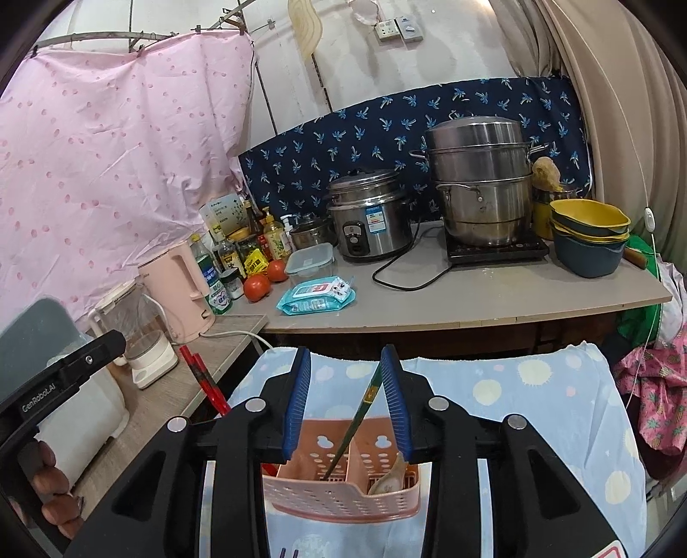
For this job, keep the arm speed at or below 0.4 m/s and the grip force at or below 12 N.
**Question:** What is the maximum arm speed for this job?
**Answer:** The maximum arm speed is 0.4 m/s.

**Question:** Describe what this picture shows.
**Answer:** A gripper reaches over a table with a spotted blue cloth in a home kitchen, with cookware, bottles and tomatoes on the counter behind.

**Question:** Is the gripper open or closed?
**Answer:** The gripper is open.

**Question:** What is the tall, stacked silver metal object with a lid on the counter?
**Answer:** It is a large stacked steamer pot.

**Question:** In this image, which is closer: the green chopsticks @ 358,412 or the point at 345,203?
**Answer:** green chopsticks @ 358,412

